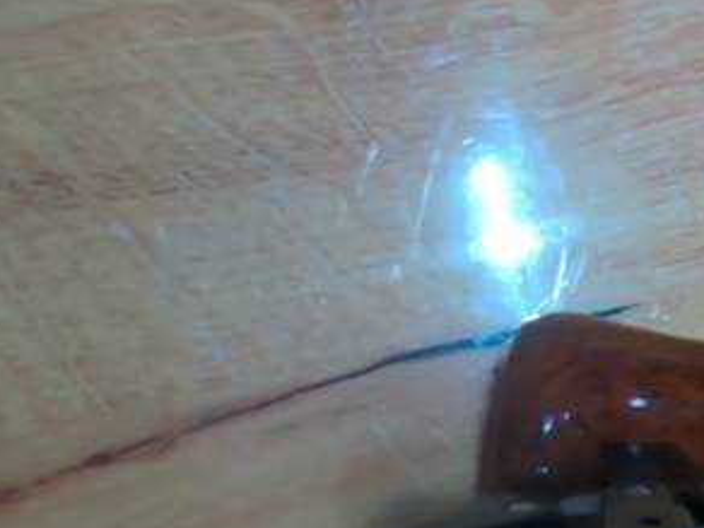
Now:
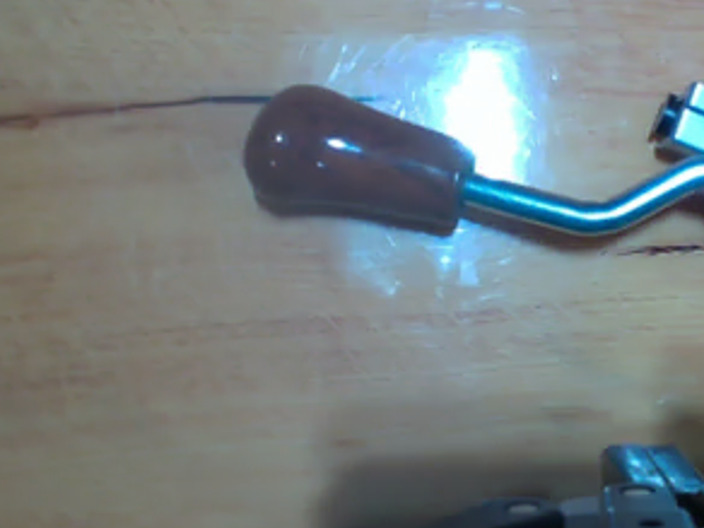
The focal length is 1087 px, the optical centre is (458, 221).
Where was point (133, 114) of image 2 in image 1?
[298, 403]
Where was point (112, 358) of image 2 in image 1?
out of view
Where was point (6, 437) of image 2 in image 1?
out of view
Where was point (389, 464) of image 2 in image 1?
out of view
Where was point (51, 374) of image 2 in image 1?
out of view
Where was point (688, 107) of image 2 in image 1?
out of view
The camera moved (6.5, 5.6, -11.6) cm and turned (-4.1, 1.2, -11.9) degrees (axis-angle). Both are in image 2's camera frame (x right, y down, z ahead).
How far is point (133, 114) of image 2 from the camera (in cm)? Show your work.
In image 1: (298, 403)
Lens distortion: small
Corrected for the turn = (298, 403) rotated by (4.1, -1.2, 11.9) degrees = (250, 286)
Disparity in y = 286 - 114 = 172 px
Pixels from centre = 286 - 221 = 65 px
Depth = (focal length * move down - pixels from centre * move ahead) / disparity = (1087 * 5.6 - 65 * (-11.6)) / 172 = (6087.2 - (-754)) / 172 = 6841.2 / 172 = 39.8 cm
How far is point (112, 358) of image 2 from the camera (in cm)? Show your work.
In image 1: out of view, so can't triangulate
Depth ≈ 39.7 cm
